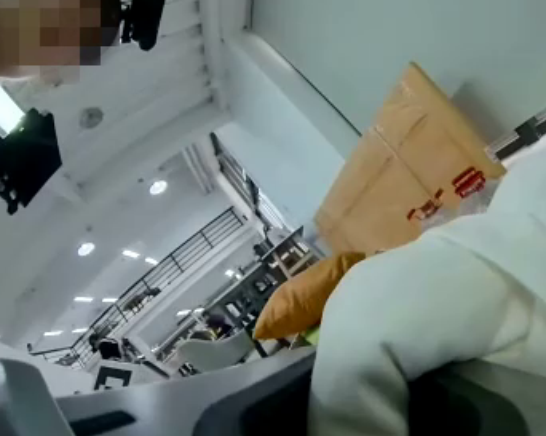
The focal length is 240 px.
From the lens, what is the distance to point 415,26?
0.859 m

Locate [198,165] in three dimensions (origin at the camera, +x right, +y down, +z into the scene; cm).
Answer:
(-204.0, -140.0, 677.0)

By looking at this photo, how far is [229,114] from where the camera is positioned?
3.171 meters

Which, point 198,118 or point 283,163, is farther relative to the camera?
point 198,118

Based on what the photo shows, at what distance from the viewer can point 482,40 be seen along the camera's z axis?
62.1 cm

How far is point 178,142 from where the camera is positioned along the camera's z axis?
3.013 meters

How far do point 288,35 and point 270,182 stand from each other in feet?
6.755

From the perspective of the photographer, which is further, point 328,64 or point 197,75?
point 197,75

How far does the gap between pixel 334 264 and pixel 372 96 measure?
124.8 cm

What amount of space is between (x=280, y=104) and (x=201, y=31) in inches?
49.53

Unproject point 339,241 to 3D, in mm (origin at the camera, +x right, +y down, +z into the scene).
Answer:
(709, 265, 2563)

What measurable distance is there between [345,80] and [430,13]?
30.48 inches

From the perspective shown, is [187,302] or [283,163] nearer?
[283,163]

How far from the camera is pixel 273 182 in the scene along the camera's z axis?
11.173 feet

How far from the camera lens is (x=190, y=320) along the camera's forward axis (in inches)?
260.40

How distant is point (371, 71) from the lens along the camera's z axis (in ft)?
4.169

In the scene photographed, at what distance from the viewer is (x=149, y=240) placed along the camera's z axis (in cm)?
662.0

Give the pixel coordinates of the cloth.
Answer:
(372, 372)
